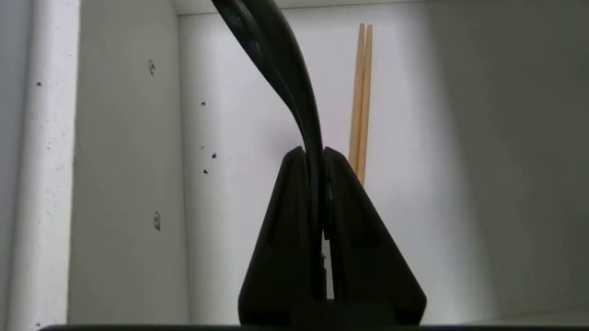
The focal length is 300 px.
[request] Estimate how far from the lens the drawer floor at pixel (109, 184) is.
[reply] Maybe 13.6 cm.
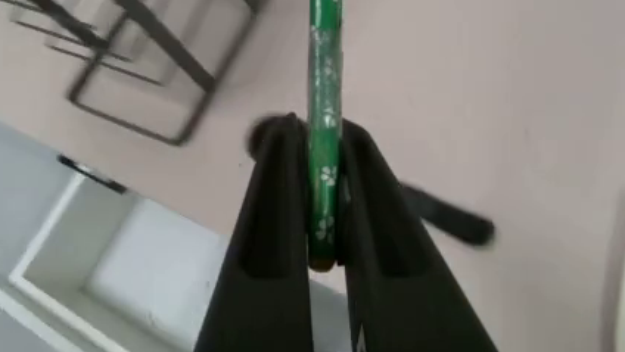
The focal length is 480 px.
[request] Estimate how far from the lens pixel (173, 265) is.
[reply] Maybe 74.0 cm.
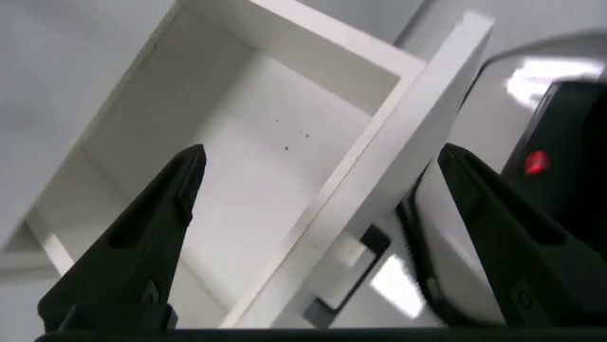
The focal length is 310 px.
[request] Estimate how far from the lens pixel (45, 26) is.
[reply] Maybe 19.9 cm.
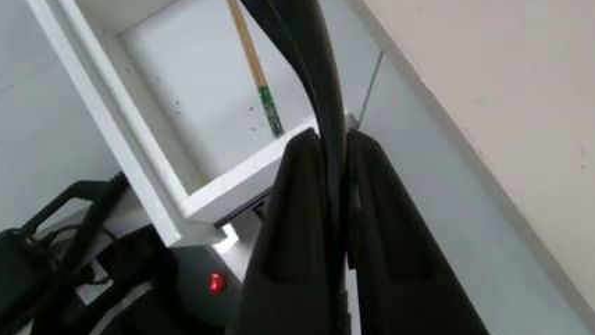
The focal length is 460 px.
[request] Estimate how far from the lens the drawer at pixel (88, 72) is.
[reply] Maybe 46.4 cm.
